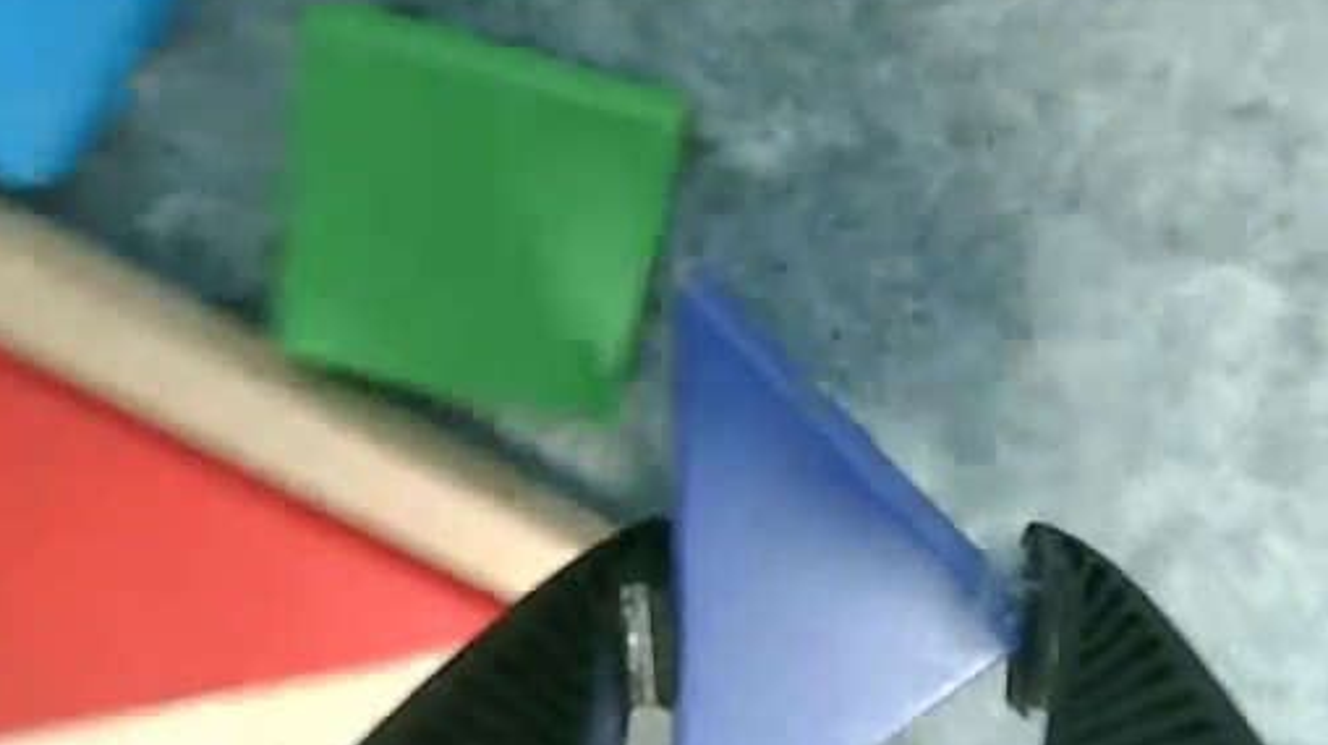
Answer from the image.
<question>Jaw opening for the green square at <477, 184>? (Unit: centimetres) Number only.</question>
<answer>3.4</answer>
